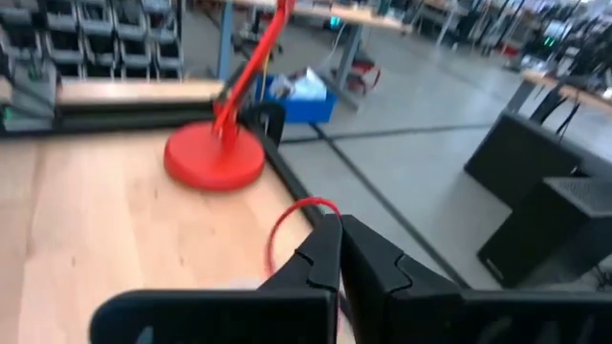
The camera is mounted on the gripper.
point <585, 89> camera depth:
186.2 centimetres.
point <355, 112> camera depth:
276.5 centimetres.
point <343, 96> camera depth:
287.1 centimetres.
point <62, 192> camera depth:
36.3 centimetres.
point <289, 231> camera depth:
40.5 centimetres.
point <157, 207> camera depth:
38.0 centimetres.
